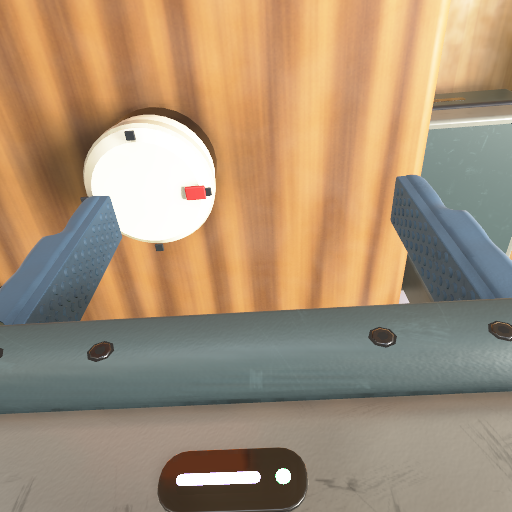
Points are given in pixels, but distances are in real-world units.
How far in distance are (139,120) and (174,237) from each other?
0.086m

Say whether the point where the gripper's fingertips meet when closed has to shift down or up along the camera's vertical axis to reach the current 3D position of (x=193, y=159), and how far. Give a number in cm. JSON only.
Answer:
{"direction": "up", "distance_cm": 4.6}

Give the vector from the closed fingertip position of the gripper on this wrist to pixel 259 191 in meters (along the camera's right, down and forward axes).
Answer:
(0.004, -0.037, 0.188)

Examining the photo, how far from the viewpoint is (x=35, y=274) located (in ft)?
0.381

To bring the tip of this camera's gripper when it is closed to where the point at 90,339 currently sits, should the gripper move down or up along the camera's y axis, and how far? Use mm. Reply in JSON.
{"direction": "down", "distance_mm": 35}

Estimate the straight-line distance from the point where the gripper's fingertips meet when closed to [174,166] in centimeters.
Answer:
12.8

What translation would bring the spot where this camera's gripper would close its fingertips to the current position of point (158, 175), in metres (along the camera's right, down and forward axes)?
(-0.065, -0.035, 0.113)

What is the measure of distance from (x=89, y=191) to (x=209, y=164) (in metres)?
0.087

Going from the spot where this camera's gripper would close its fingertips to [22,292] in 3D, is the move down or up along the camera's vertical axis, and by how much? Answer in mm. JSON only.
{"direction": "down", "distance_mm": 29}

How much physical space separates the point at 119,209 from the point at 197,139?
0.076 meters

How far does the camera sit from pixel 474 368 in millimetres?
64

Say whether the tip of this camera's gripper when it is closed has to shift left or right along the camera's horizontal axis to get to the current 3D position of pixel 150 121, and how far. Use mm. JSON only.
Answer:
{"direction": "left", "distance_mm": 69}

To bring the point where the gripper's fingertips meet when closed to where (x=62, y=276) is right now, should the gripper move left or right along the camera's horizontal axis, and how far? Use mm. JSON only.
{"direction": "left", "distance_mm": 56}

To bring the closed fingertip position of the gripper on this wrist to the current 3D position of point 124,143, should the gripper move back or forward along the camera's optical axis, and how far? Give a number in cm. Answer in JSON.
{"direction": "forward", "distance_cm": 10.0}

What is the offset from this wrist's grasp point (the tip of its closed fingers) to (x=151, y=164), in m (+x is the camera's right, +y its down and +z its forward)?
(-0.069, -0.042, 0.108)

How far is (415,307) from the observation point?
3.01 inches

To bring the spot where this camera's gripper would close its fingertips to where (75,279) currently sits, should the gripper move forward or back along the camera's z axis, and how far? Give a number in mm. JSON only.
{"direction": "back", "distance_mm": 35}

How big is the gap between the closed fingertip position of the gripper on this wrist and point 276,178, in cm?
18.8

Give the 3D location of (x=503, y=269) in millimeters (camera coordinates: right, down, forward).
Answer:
(63, 3, 103)

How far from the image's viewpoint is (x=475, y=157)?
36.96 inches
